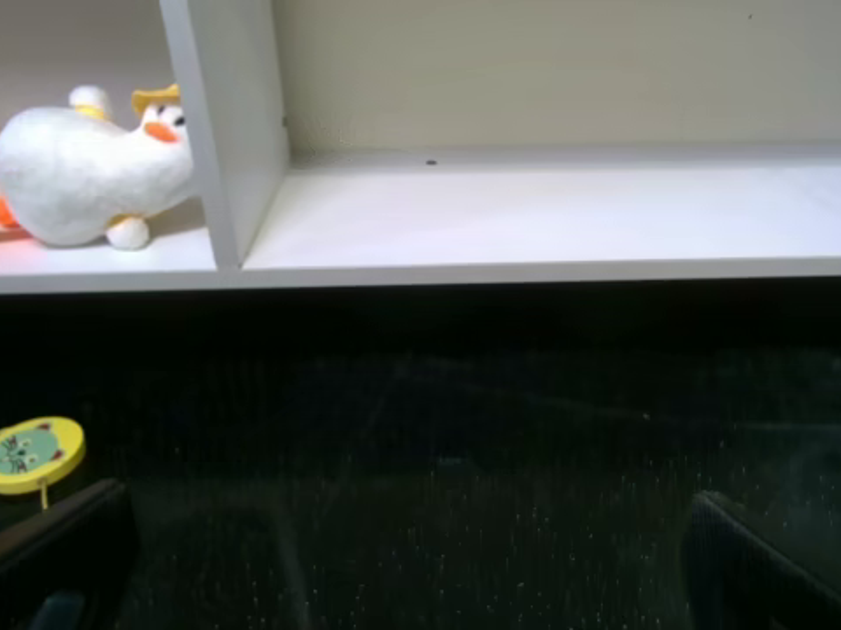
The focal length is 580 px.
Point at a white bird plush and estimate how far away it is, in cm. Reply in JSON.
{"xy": [90, 175], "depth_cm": 31.1}
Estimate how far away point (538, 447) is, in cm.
31.0
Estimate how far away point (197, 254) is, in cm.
31.8
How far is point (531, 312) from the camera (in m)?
0.416
